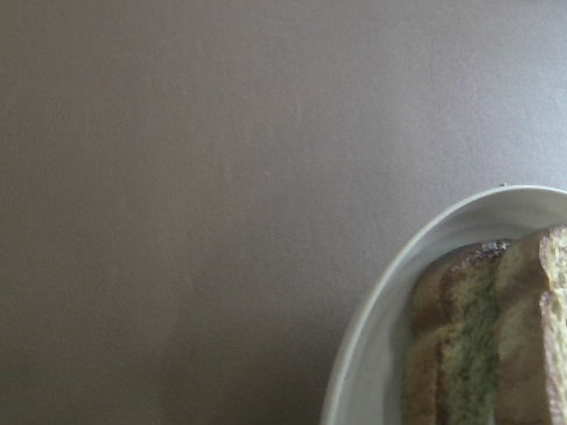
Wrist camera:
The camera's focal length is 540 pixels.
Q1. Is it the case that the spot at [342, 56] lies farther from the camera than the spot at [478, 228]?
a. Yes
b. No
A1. a

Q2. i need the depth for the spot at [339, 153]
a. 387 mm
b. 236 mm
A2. b

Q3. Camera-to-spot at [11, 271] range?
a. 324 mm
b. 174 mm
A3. b

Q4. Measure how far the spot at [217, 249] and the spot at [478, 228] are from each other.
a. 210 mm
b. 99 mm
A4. b

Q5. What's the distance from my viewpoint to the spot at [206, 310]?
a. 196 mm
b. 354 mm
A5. a

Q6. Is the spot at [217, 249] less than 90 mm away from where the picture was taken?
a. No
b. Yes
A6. a

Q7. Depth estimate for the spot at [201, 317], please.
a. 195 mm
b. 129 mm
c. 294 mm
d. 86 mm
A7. a

